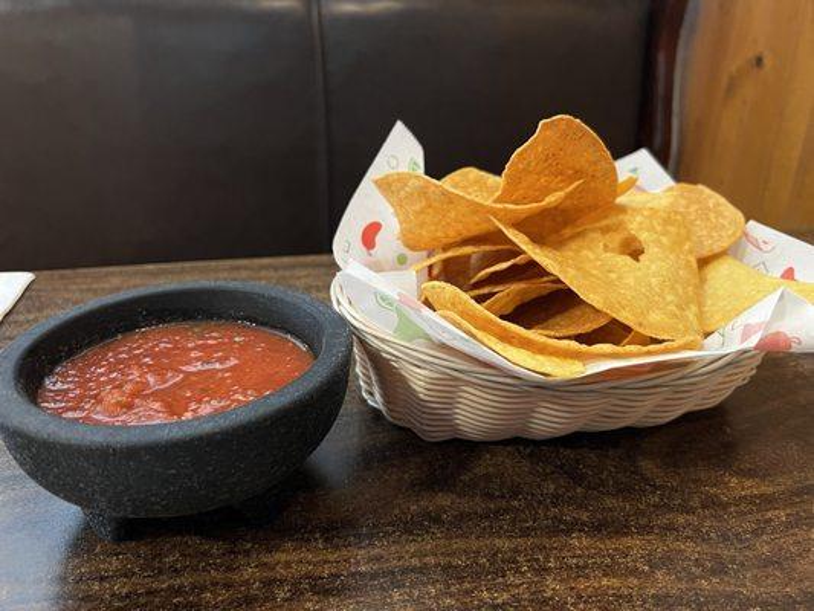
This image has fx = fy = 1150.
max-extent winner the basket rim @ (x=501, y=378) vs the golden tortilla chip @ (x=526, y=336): the basket rim
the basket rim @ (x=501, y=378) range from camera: 0.530 meters
